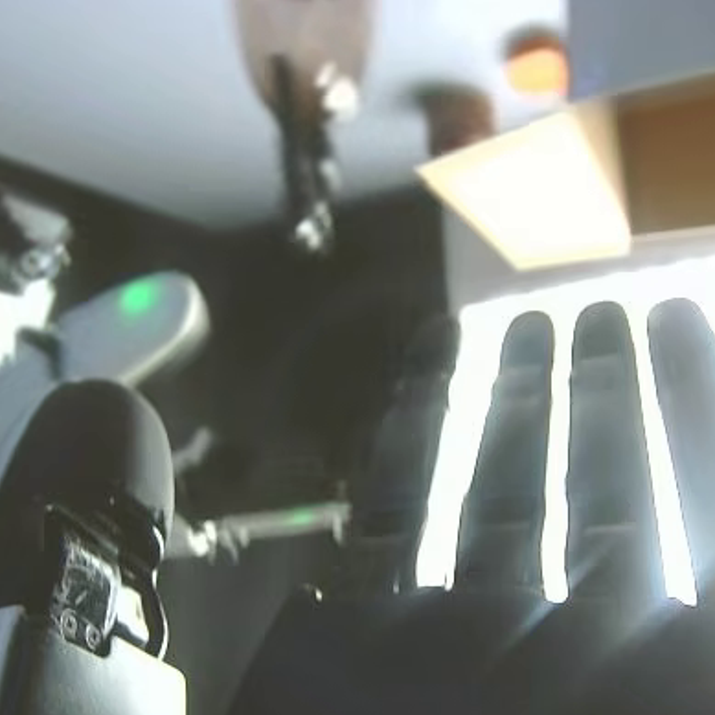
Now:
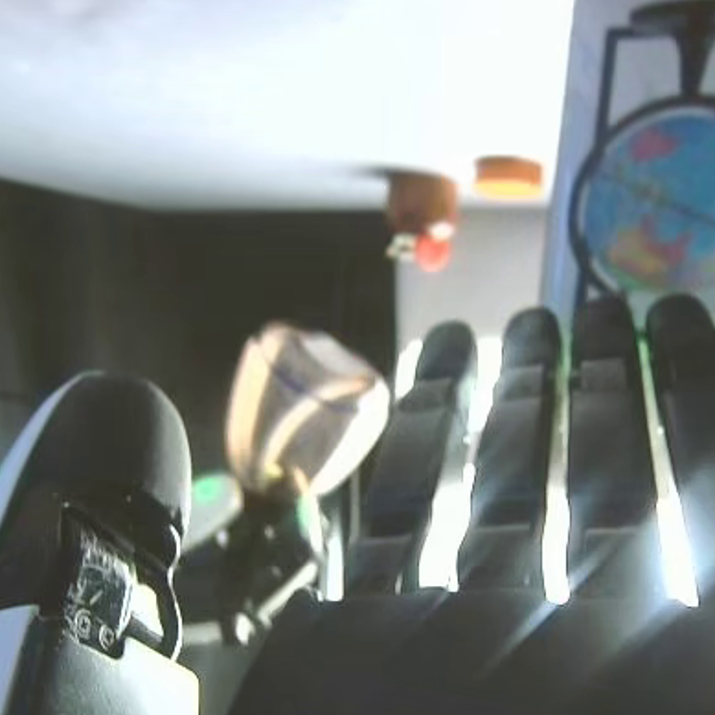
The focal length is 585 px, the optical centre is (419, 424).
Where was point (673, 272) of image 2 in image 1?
out of view
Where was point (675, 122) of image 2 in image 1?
out of view
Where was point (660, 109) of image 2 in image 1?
out of view
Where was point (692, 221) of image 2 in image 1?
out of view
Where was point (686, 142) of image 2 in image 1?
out of view
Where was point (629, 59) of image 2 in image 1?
out of view
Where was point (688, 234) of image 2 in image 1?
out of view
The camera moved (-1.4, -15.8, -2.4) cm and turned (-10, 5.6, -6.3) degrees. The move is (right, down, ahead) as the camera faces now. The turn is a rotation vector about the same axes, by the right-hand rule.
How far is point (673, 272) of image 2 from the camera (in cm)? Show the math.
Match in image 1: out of view, so can't triangulate
Depth by eye ~ 19.8 cm
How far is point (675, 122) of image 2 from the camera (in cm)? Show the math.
Match in image 1: out of view, so can't triangulate
Depth by eye ~ 19.2 cm
